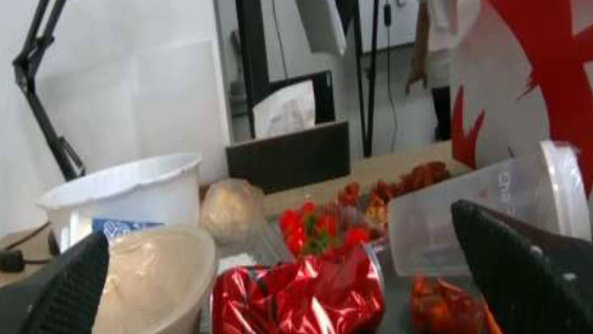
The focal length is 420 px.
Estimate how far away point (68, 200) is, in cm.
62.7
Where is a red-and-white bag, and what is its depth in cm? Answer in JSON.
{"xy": [550, 25], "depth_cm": 38.5}
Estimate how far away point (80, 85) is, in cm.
84.7
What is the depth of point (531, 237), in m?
0.09
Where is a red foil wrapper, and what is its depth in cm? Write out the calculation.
Location: (300, 309)
Edge pixels: (212, 324), (382, 292)
Size in pixels = sqrt((382 - 212)**2 + (324 - 292)**2) = 173 px
Real size ~ 12.7 cm
Distance = focal length * real size / size in pixels = 420 * 12.7 / 173 = 30.8 cm
